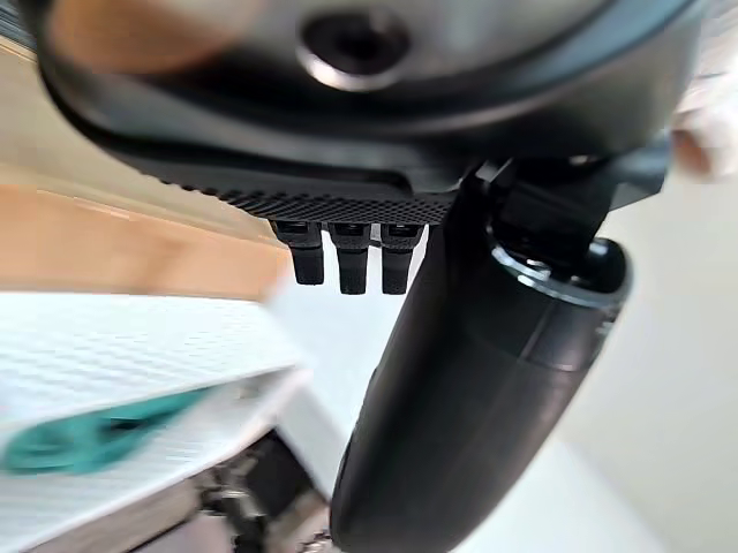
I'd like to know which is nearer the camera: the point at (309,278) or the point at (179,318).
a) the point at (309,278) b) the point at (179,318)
a) the point at (309,278)
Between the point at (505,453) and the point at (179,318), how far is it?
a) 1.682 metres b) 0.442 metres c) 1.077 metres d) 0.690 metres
b) 0.442 metres
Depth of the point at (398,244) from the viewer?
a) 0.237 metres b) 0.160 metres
b) 0.160 metres
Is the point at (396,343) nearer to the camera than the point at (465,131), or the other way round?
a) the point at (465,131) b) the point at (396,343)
a) the point at (465,131)
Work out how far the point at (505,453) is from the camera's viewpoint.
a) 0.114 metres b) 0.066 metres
b) 0.066 metres
